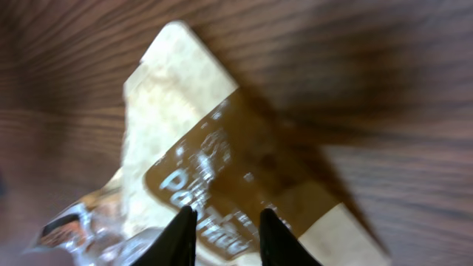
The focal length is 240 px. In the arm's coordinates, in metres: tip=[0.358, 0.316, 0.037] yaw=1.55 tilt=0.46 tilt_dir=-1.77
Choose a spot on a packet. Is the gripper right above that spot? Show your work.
Packet: at (205, 161)
Spot straight below the gripper: (249, 199)
Offset right in the picture: about -0.020 m
Offset up in the picture: about 0.016 m
Picture right, in the arm's axes = (cos(yaw), sin(yaw)) = (cos(1.55), sin(1.55)) = (0.021, 1.000)
Picture up, in the arm's axes = (-sin(yaw), cos(yaw)) = (-1.000, 0.021)
Move = offset right * picture right + offset up * picture up = -0.020 * (0.021, 1.000) + 0.016 * (-1.000, 0.021) = (-0.016, -0.020) m
Goal = tip + move = (0.358, 0.316) + (-0.016, -0.020) = (0.342, 0.296) m
Length of the move = sqrt((-0.016)^2 + (-0.020)^2) = 0.026 m
Lined up (within 0.02 m)? 0.026 >= 0.02, so no
